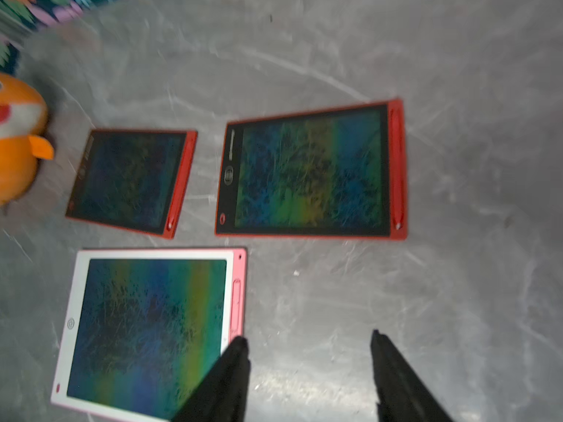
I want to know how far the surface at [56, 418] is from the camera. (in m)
The camera is 0.350 metres from the surface at [56, 418].
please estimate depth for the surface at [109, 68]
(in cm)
45.5 centimetres.
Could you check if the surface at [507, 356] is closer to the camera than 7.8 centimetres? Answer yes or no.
no
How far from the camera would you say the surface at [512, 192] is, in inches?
Somewhere near 8.3 inches.
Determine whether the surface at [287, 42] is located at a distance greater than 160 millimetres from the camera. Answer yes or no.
yes
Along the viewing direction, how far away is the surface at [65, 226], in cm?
Maybe 41.8 centimetres.
